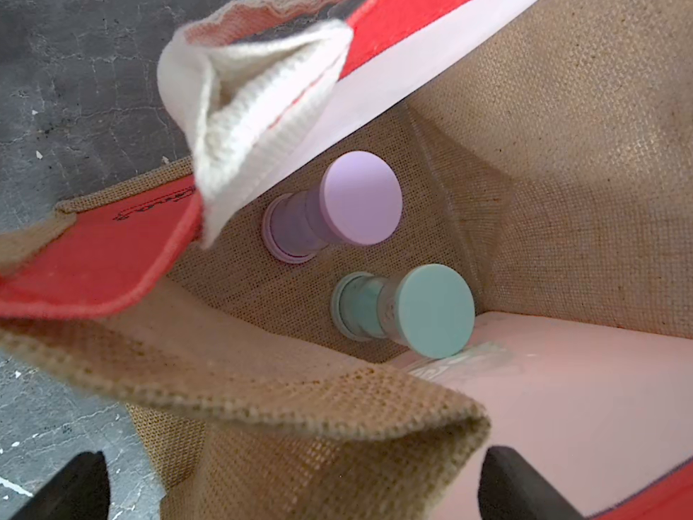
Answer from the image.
- Along the gripper's axis, how far is the purple hourglass at (351, 198) ahead of the jaws in cm? Number only.
= 13.9
- To get my fingers lined up with the purple hourglass at (351, 198), which way and how far do I move sideways in cm? Number only. Count right as positive.
= +2.7
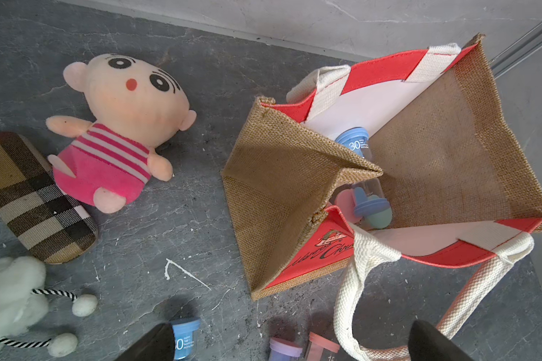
- Along the gripper's axis, how far is the plaid case at (27, 196) ahead of the jaws in cm? Number only.
= 17.5
- To get my fingers lined up with the plaid case at (27, 196), which way and how far do I move sideways in cm? Number only. Positive means right.
= -28.7
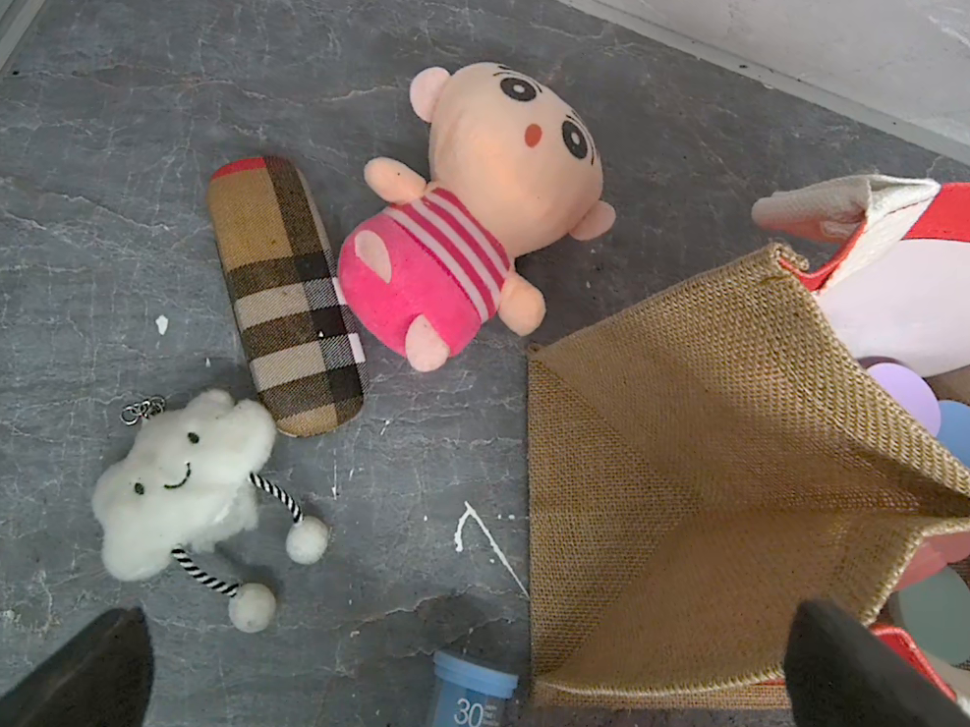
- Along the gripper's axis, how far is the plaid case at (287, 298) ahead of the jaws in cm? Number only.
= 26.2
- To get my fingers lined up with the plaid case at (287, 298), which way and how far do I move sideways in cm? Number only. Count right as positive.
= -10.0
